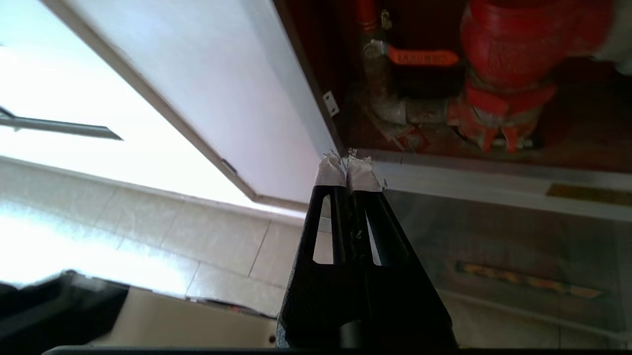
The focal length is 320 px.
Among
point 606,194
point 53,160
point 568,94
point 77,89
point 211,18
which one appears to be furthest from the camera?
point 53,160

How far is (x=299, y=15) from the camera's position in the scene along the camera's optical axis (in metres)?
0.324

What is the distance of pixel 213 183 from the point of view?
1.430 m

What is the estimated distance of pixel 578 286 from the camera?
637 millimetres

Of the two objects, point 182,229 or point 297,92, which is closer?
point 297,92

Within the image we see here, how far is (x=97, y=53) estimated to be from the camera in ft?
2.627

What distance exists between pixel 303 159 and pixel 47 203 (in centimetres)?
229.5

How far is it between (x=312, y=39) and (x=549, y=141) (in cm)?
32.1

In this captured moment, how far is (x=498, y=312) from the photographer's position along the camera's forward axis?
1.142 meters

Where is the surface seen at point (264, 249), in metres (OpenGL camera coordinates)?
(-0.261, -0.344, -1.555)

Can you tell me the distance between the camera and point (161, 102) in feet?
3.203

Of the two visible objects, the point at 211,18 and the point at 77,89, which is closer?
the point at 211,18

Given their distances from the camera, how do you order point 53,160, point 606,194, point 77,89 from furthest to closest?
point 53,160 > point 77,89 > point 606,194

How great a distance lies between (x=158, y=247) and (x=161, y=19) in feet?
4.691

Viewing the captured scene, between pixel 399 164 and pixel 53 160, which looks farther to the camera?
pixel 53 160

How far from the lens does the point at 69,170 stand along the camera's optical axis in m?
2.317

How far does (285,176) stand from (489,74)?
0.921m

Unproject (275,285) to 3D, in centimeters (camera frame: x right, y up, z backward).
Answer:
(-19.4, -48.4, -144.9)

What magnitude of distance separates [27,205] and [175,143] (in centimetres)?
203.3

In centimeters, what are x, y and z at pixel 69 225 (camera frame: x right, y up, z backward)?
(-164.0, -30.9, -209.2)

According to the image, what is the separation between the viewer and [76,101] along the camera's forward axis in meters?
1.105

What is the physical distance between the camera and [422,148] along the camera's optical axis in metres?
0.466

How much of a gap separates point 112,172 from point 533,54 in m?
2.163
